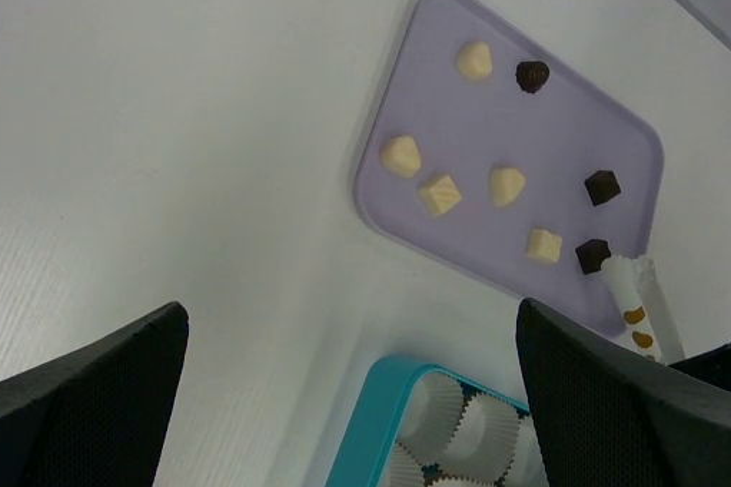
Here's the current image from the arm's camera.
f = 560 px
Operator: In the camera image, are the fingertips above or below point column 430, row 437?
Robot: The fingertips appear above point column 430, row 437 in the camera image.
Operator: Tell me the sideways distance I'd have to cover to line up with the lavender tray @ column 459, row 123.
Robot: It comes to 9.1 cm to the right.
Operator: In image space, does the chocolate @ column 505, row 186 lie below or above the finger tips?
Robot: In the camera image, the chocolate @ column 505, row 186 is above the finger tips.
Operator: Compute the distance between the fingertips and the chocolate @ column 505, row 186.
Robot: Distance is 34.6 cm.
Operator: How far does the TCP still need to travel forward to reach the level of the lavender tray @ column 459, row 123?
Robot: Roughly 28.8 cm ahead of the tips.
